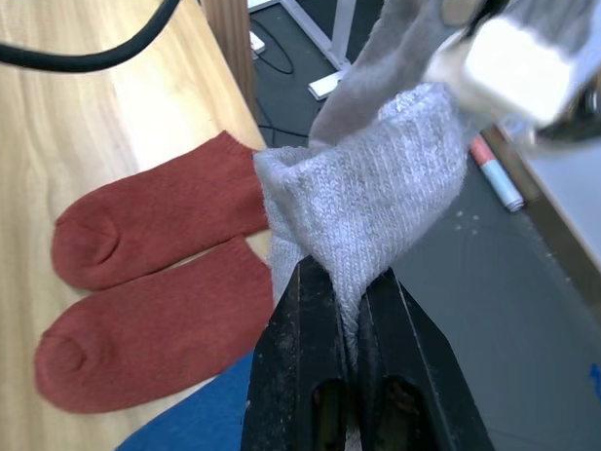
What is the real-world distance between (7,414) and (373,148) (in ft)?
0.92

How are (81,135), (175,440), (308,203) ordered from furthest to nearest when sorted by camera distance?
(81,135) > (175,440) > (308,203)

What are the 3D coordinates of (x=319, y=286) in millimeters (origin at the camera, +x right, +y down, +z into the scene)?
(4, 11, 72)

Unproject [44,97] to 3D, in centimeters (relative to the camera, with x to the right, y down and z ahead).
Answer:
(-22.5, -11.2, 33.3)

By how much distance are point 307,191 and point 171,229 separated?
222 millimetres

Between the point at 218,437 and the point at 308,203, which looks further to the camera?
the point at 218,437

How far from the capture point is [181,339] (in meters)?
0.25

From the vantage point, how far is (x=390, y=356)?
0.06 meters

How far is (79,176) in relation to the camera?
0.30 meters

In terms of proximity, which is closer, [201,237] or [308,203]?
[308,203]

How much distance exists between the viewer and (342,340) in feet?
0.21

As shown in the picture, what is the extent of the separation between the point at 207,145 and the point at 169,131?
0.04 metres

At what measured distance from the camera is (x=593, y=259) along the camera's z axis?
37.05 inches

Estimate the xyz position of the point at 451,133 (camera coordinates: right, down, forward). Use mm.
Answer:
(29, -18, 72)

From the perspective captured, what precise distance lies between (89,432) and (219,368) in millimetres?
84

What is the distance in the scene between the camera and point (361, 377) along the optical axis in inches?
2.61

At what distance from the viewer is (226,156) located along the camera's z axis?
12.01 inches

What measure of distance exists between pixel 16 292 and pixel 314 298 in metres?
0.28

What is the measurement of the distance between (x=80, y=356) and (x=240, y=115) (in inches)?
8.54

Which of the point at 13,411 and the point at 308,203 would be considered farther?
the point at 13,411

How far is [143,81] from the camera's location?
34.4 centimetres

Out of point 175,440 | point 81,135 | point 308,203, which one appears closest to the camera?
point 308,203

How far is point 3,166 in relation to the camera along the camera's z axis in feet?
0.99
